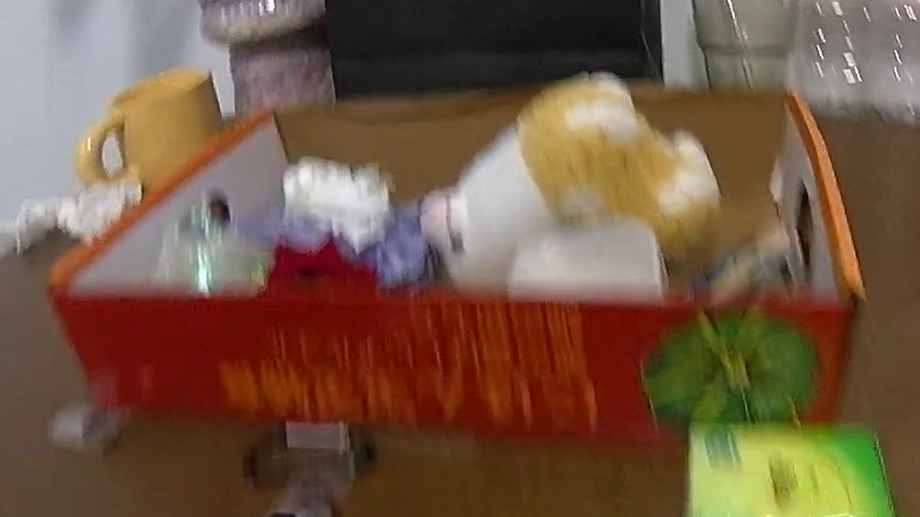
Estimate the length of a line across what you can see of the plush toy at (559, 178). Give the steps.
True size ≈ 13.3 cm
Edge pixels: (431, 198), (706, 156)
Size in the image = sqrt((706 - 431)^2 + (198 - 156)^2) = 278 px
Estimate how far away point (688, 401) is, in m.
0.270
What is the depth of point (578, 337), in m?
0.261
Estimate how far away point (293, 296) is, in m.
0.270
